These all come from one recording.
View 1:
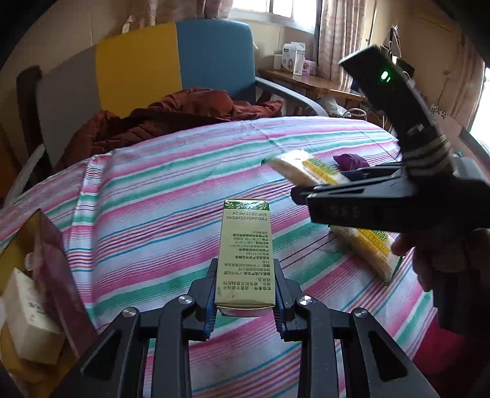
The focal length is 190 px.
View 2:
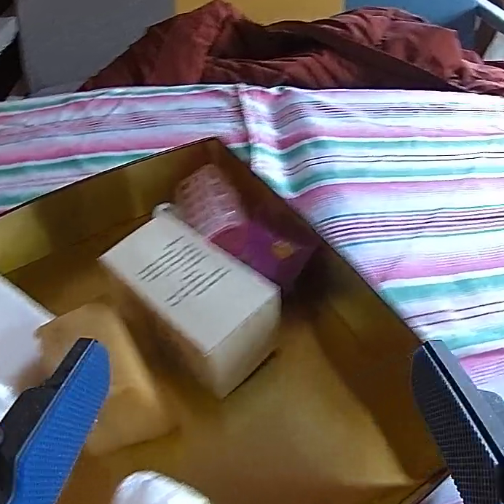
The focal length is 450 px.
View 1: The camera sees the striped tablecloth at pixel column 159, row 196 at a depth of two hundred twenty-eight millimetres.
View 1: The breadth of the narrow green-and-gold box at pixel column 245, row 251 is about twenty-nine millimetres.
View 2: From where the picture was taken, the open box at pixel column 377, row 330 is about two hundred forty-four millimetres away.
